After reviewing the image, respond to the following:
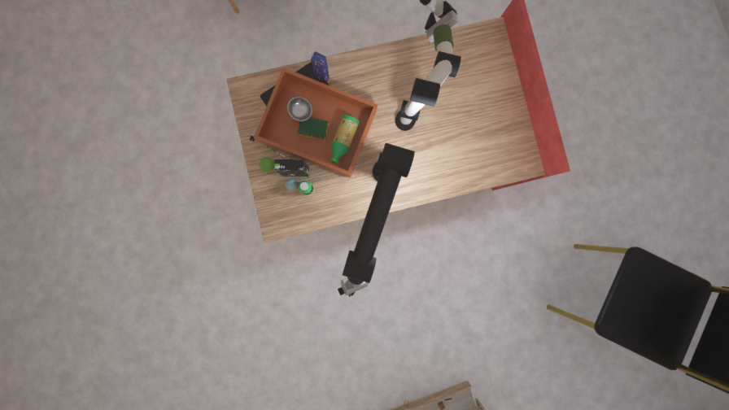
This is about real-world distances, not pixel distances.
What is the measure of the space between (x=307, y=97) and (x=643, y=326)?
5.872 ft

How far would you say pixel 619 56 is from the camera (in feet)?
7.465

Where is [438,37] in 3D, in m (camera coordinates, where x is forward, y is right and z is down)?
(1.200, 0.229, -0.520)

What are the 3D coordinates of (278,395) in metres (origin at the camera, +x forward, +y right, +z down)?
(2.111, -0.469, 1.043)

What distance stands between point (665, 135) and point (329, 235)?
6.700ft

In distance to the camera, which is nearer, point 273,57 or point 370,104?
point 370,104

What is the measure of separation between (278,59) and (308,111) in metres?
0.863

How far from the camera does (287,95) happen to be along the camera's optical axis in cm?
157.7

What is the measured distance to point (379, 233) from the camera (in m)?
1.047

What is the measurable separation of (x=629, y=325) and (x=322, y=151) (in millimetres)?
1561

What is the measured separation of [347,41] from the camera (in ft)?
7.317

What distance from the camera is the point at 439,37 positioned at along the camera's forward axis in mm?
1195

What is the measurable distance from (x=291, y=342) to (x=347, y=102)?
4.393 ft

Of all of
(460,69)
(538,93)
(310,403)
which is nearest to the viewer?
(538,93)

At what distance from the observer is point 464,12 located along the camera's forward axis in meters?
2.261

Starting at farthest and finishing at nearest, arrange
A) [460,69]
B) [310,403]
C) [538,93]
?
1. [310,403]
2. [460,69]
3. [538,93]

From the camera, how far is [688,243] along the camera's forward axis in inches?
87.68

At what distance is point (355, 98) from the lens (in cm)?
151.1

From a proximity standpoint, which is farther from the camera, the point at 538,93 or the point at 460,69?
the point at 460,69

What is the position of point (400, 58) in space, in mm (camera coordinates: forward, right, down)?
(1602, 150, -606)

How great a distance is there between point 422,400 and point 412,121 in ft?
4.896

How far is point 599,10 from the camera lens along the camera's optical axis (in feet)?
7.503

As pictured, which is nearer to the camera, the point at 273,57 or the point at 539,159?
the point at 539,159
